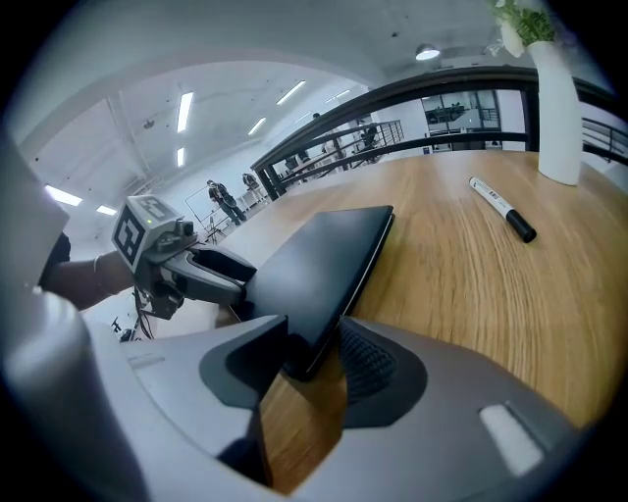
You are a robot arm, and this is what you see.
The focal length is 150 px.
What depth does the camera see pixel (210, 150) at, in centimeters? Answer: about 409.0 centimeters
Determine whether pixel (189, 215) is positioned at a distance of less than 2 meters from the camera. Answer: no
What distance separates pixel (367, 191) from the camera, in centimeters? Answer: about 30.4 centimeters
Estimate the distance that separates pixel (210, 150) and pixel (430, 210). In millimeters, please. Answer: about 6418 millimeters
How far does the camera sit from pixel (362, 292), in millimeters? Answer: about 118 millimeters
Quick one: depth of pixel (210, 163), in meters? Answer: about 4.239 meters
